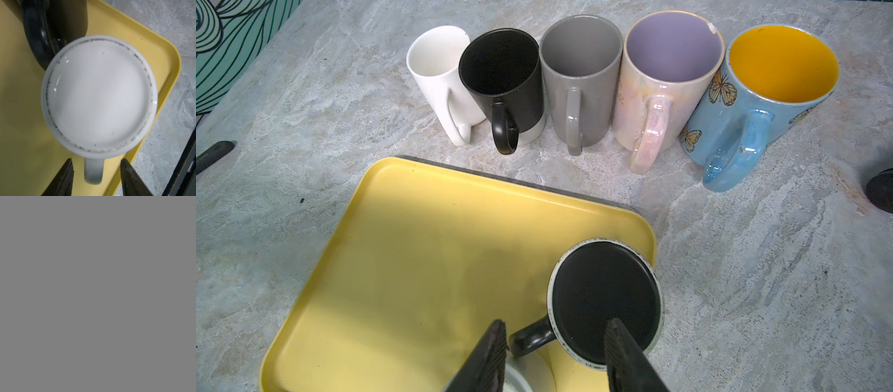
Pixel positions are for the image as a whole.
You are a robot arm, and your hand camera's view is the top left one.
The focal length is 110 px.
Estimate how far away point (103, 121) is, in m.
0.072
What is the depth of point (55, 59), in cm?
7.5
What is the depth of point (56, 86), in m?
0.073
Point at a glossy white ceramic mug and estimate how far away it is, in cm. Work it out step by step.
Pixel: (99, 94)
Edge pixels: (63, 47), (134, 147)
Apparent span = √((134 − 63)² + (147 − 47)²) = 123 px
Physical span ≈ 7.8 cm
Depth = focal length × physical span / apparent span = 110 × 7.8 / 123 = 7.0 cm
